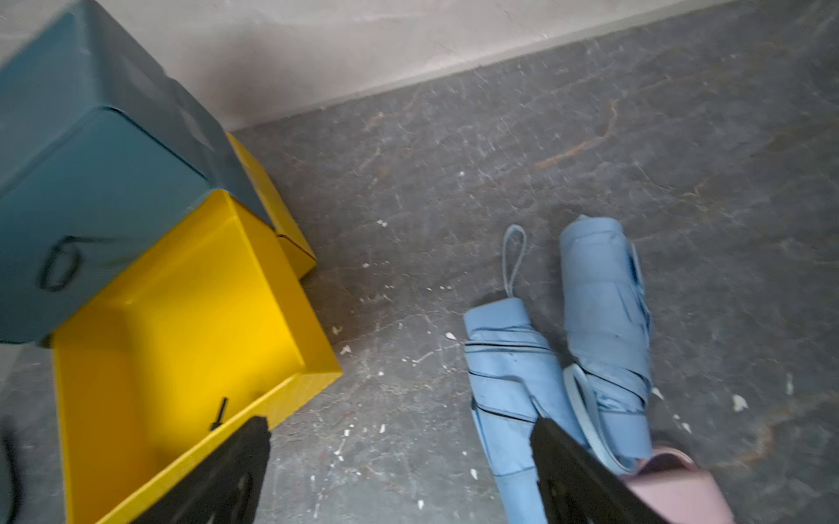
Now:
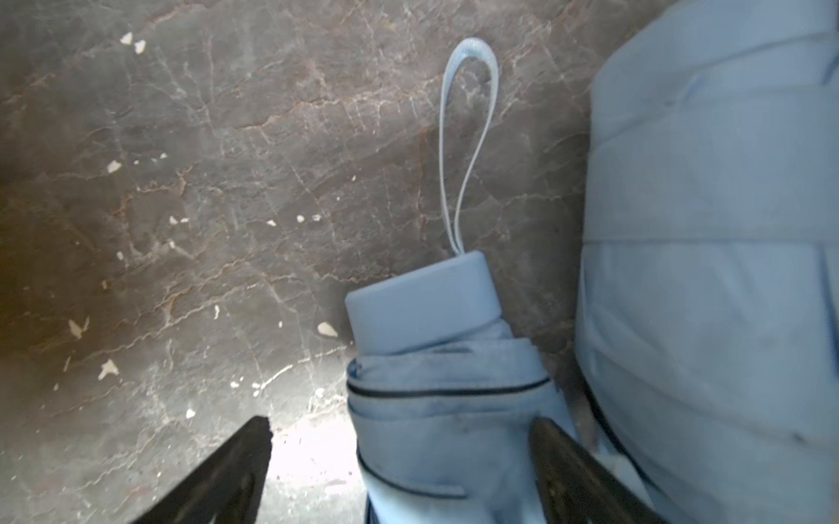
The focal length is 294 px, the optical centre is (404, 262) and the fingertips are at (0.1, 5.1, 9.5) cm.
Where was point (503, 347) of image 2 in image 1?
[530, 332]
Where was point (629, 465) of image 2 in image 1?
[579, 368]
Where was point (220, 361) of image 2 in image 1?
[399, 348]
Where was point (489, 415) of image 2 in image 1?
[525, 354]
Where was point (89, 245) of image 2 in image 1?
[349, 295]
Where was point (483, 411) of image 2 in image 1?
[522, 352]
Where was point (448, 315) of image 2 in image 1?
[507, 318]
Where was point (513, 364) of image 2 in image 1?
[534, 338]
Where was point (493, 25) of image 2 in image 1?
[523, 220]
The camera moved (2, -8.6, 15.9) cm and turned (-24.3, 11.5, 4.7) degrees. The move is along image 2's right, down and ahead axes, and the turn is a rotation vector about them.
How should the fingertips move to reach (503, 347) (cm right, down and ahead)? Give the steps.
Same point in image 1: (530, 332)
Lens distortion: small
Corrected for the turn = (530, 332) rotated by (24.3, -11.5, -4.7) degrees = (464, 197)
Disparity in y = 197 - 347 = -150 px
Pixels from centre = 197 - 262 = -65 px
Depth = (focal length * move down - pixels from centre * move ahead) / disparity = (294 * (-8.6) - (-65) * 15.9) / (-150) = (-2528.4 - (-1033.5)) / (-150) = -1494.9 / (-150) = 10.0 cm
Right of the camera: about 3.4 cm
Down from the camera: about 2.7 cm
Offset = (right, down, depth) - fingertips = (3.4, 2.7, 10.0) - (0.1, 5.1, 9.5) = (3.3, -2.4, 0.5) cm
Between the fingers? no
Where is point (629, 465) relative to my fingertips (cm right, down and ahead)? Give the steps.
Same point in image 1: (579, 368)
Lens distortion: small
Corrected for the turn = (579, 368) rotated by (24.3, -11.5, -4.7) degrees = (503, 225)
Disparity in y = 225 - 465 = -240 px
Pixels from centre = 225 - 262 = -37 px
Depth = (focal length * move down - pixels from centre * move ahead) / disparity = (294 * (-8.6) - (-37) * 15.9) / (-240) = (-2528.4 - (-588.3)) / (-240) = -1940.1 / (-240) = 8.1 cm
Right of the camera: about 6.2 cm
Down from the camera: about 5.2 cm
Offset = (right, down, depth) - fingertips = (6.2, 5.2, 8.1) - (0.1, 5.1, 9.5) = (6.1, 0.1, -1.4) cm
Between the fingers? no
